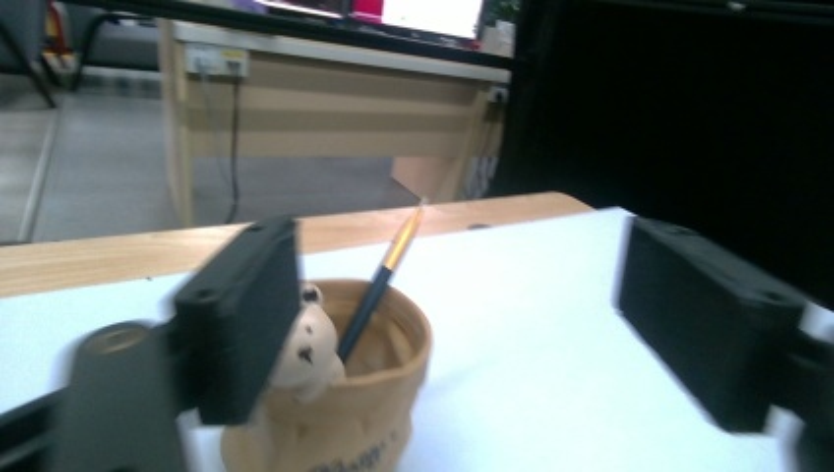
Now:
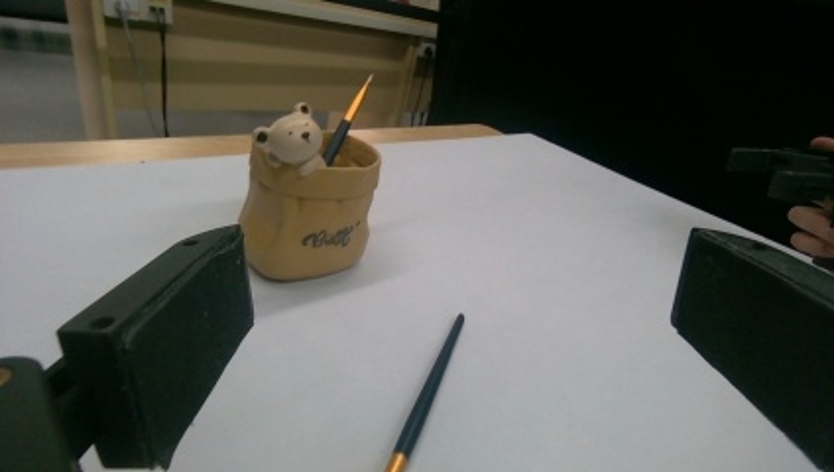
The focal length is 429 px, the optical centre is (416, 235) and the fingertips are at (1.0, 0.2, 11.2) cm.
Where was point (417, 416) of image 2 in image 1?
out of view
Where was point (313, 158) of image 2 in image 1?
[320, 376]
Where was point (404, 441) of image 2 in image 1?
out of view
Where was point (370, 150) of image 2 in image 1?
[418, 317]
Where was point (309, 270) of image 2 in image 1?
out of view
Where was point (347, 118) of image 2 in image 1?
[388, 266]
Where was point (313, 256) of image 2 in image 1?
out of view
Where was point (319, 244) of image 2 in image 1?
out of view
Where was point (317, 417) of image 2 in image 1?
out of view
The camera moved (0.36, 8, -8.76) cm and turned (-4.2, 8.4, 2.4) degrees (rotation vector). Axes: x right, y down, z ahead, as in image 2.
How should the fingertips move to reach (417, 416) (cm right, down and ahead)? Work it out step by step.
In image 1: out of view, so can't triangulate
Depth by eye ≈ 19.7 cm
Right of the camera = (x − centre x) × depth / focal length = (417 − 416) × 19.7 / 429 = 0.0 cm
Down from the camera = (y − centre y) × depth / focal length = (416 − 235) × 19.7 / 429 = 8.3 cm
Offset = (right, down, depth) − fingertips = (0.0, 8.3, 19.7) − (1.0, 0.2, 11.2) = (-1.0, 8.1, 8.5) cm
Would closing now pinch that exact spot? no
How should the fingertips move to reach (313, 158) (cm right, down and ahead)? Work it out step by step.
In image 1: (320, 376)
Lens distortion: small
Corrected for the turn = (320, 376) rotated by (4.2, -8.4, -2.4) degrees = (260, 352)
Parallax in y = 352 − 158 = 194 px
Pixels from centre = 352 − 235 = 117 px
Depth = (focal length × move down − pixels from centre × move ahead) / parallax = (429 × 8 − 117 × (-8.76)) / 194 = (3432 − (-1024.92)) / 194 = 4456.92 / 194 = 23.0 cm
Right of the camera = (x − centre x) × depth / focal length = (313 − 416) × 23.0 / 429 = -5.5 cm
Down from the camera = (y − centre y) × depth / focal length = (158 − 235) × 23.0 / 429 = -4.1 cm
Offset = (right, down, depth) − fingertips = (-5.5, -4.1, 23.0) − (1.0, 0.2, 11.2) = (-6.5, -4.3, 11.8) cm
Would closing now pinch that exact spot? no
